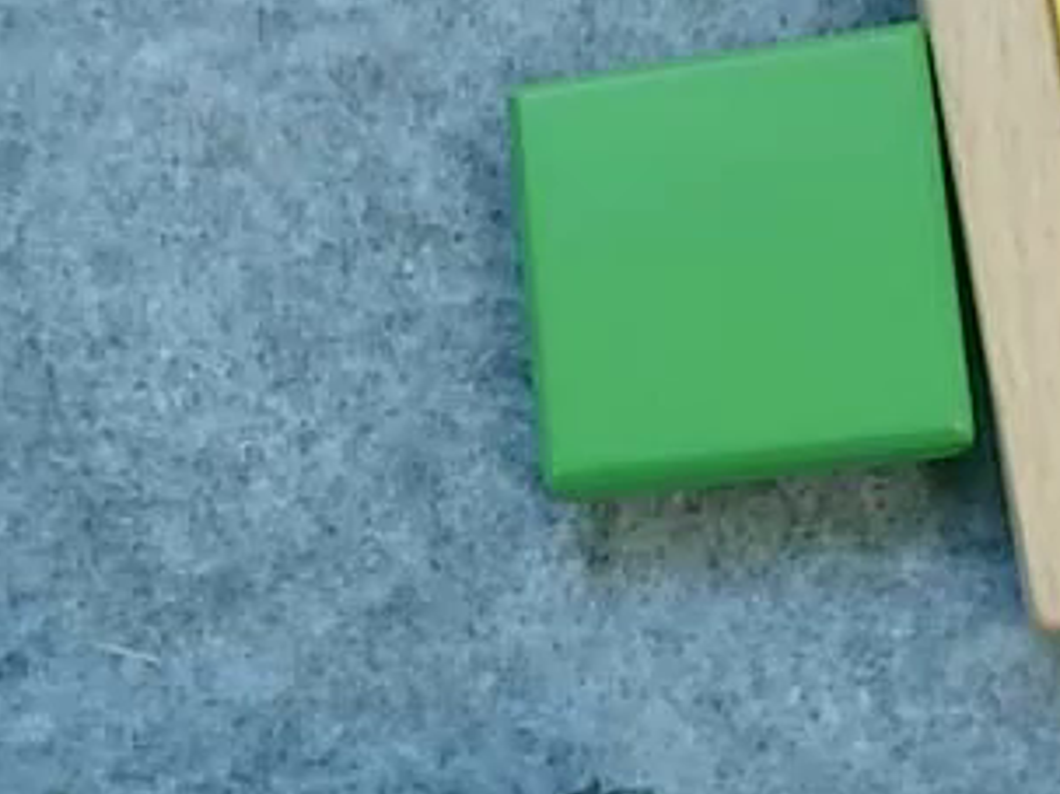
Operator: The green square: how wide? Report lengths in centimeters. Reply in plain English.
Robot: Roughly 3.4 cm.
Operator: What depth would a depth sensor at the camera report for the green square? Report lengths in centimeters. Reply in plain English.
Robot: 12.3 cm.
